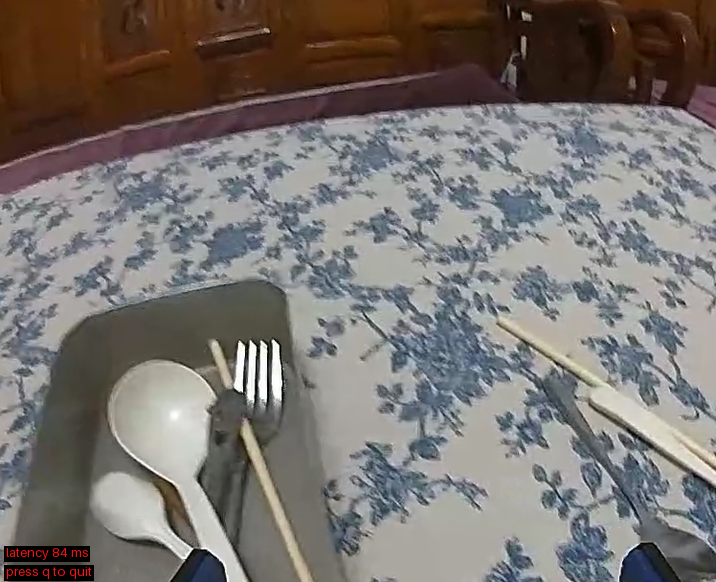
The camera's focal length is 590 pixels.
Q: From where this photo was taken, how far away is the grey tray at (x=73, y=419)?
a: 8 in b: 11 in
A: b: 11 in
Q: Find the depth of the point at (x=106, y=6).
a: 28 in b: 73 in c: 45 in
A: c: 45 in
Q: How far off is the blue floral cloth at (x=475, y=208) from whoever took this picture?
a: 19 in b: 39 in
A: a: 19 in
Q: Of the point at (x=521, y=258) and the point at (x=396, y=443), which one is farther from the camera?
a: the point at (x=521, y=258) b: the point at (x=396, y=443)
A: a: the point at (x=521, y=258)
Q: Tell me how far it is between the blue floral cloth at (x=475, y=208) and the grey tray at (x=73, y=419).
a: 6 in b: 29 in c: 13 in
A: c: 13 in
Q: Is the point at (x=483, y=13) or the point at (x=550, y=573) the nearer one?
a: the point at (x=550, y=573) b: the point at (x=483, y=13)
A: a: the point at (x=550, y=573)
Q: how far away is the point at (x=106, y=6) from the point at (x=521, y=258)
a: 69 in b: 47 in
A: b: 47 in
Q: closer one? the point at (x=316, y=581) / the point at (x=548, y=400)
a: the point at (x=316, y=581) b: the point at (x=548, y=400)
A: a: the point at (x=316, y=581)
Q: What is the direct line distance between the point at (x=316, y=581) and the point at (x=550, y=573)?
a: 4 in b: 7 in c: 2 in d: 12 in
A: a: 4 in
